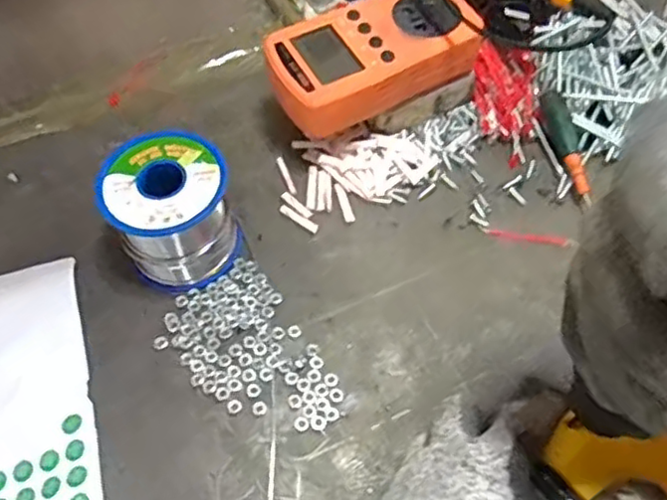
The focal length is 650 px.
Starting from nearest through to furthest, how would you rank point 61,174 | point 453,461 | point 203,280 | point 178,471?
point 453,461 → point 178,471 → point 203,280 → point 61,174

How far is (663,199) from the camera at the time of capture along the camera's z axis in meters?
0.153

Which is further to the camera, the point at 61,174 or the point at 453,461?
the point at 61,174

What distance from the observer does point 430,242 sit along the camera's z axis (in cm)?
38.9

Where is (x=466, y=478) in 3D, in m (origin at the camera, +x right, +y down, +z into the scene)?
(0.049, 0.083, 0.241)

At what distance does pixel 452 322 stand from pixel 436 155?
0.113m

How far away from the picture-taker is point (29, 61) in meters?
0.481

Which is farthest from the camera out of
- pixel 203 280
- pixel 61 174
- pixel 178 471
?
pixel 61 174

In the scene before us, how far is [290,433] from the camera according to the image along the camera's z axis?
0.333 m

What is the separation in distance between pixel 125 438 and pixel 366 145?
0.217m

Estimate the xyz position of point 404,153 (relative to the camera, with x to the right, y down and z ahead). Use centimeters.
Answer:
(4.6, -6.2, 41.3)

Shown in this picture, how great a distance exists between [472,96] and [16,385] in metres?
0.320

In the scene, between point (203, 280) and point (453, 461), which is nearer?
point (453, 461)

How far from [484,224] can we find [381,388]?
119 mm

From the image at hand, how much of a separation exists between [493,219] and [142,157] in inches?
8.09

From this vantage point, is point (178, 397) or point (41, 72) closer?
point (178, 397)

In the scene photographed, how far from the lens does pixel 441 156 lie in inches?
16.34

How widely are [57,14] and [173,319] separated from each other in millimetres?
295

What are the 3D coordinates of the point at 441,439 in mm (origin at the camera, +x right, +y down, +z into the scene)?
(45, 79, 277)

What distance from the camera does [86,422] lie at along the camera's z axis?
1.086 ft

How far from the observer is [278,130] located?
43.0 cm

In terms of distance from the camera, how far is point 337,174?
402 millimetres

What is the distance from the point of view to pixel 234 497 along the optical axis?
32.0 centimetres
